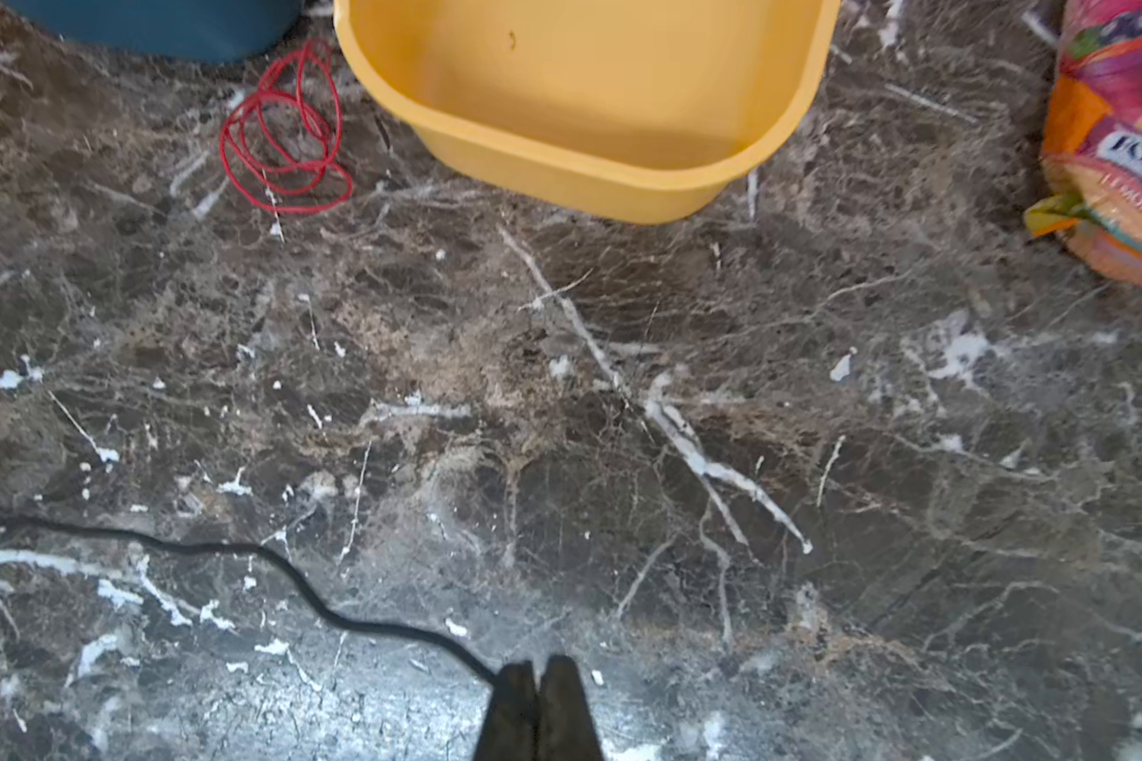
| the small red coil - width | 5.6 centimetres |
| the small red coil observed depth | 26.2 centimetres |
| camera range to the marble-patterned table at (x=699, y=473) | 23.3 centimetres |
